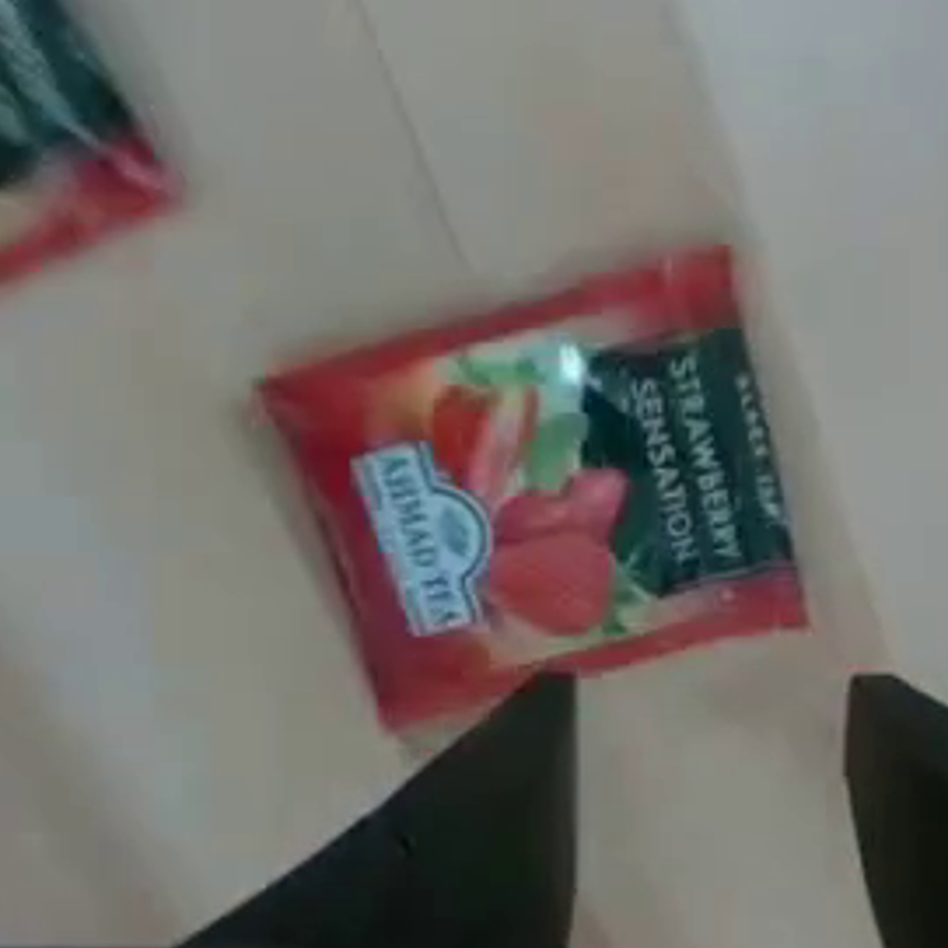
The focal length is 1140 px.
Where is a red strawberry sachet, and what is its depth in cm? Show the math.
Pixel: (536, 442)
Edges: (330, 545), (767, 432)
Size in the image = sqrt((767 - 330)^2 + (545 - 432)^2) = 451 px
Actual size: about 7.3 cm
Depth = focal length * actual size / size in the image = 1140 * 7.3 / 451 = 18.5 cm
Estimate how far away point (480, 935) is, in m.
0.063
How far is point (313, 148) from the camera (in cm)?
16.7
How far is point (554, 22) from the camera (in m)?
0.163
